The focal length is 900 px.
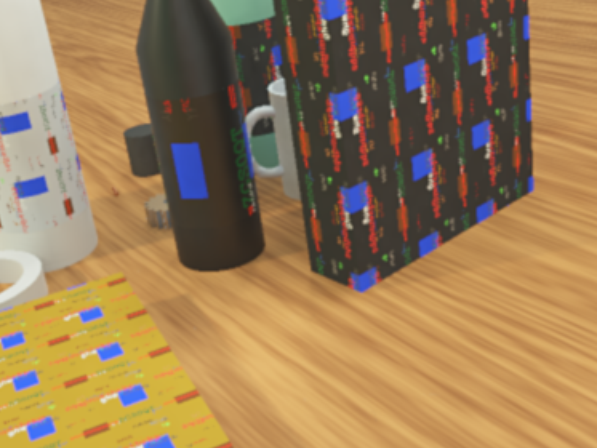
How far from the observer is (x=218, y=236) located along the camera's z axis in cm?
72.2

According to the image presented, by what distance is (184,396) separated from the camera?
0.535 m

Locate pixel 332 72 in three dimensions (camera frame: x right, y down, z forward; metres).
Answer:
(0.023, -0.102, 0.604)

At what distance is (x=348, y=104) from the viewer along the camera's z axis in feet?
2.024

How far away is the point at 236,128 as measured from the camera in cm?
70.0

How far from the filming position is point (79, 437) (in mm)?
511

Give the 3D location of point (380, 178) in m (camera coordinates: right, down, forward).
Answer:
(0.060, -0.033, 0.658)

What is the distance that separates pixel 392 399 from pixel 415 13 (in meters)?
0.271

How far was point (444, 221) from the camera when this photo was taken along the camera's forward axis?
0.721m

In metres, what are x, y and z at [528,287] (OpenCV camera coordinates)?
(0.166, 0.045, 0.656)

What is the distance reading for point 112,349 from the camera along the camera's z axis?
1.937 feet

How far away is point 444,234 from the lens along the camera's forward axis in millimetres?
726

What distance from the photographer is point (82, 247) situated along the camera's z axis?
788 mm
